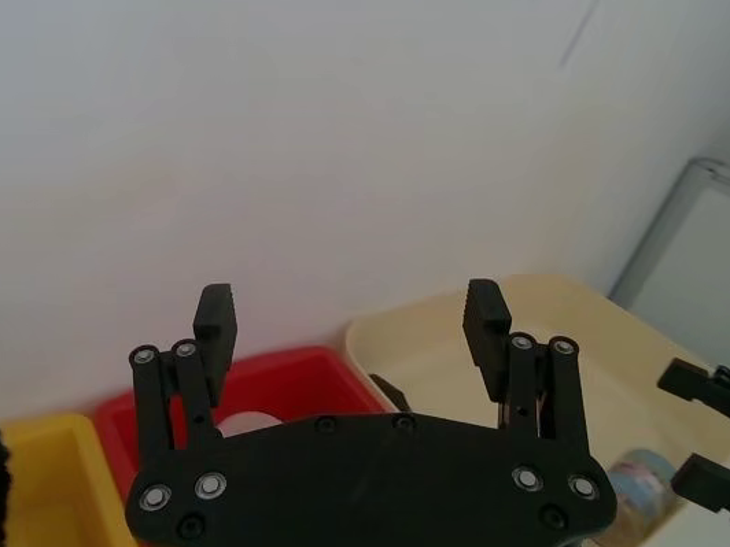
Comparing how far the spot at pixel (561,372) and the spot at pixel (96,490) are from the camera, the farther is the spot at pixel (96,490).
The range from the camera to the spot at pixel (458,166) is 455 mm.
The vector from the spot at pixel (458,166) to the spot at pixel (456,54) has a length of 105 mm.
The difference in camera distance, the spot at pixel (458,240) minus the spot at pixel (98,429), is 207 mm.
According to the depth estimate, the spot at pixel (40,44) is 205 mm from the camera.
